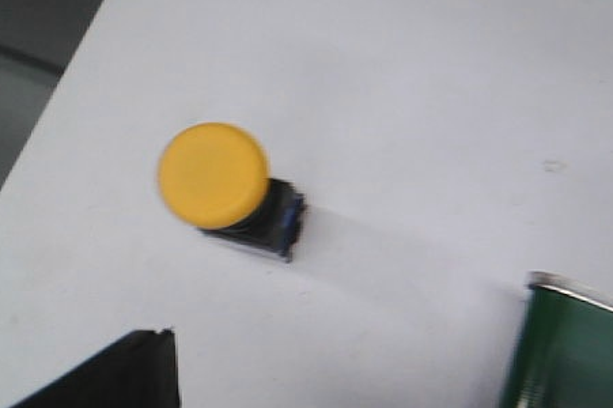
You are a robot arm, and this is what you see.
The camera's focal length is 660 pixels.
Prompt: What's the actual width across the yellow button (inches)? Reply in plain English.
Response: Measured across, the yellow button comes to 1.4 in.

